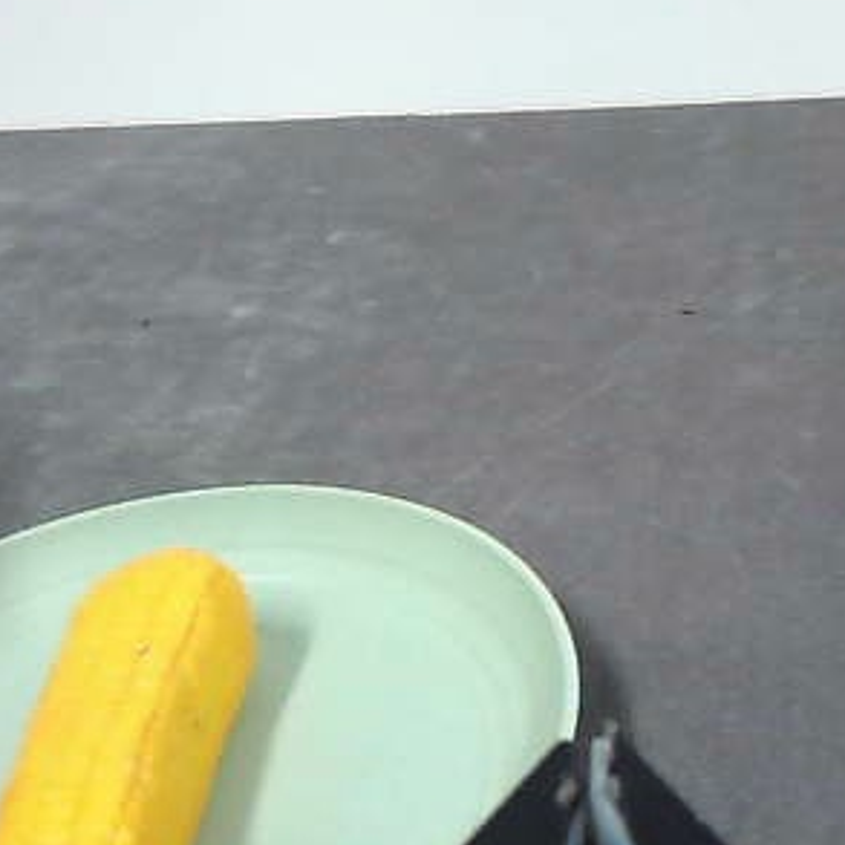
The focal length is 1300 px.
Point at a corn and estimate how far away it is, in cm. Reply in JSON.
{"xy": [119, 771], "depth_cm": 26.0}
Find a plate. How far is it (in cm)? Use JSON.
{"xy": [399, 670], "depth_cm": 33.2}
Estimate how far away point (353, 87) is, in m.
0.77
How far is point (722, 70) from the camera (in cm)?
74.5
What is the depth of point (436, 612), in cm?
34.2
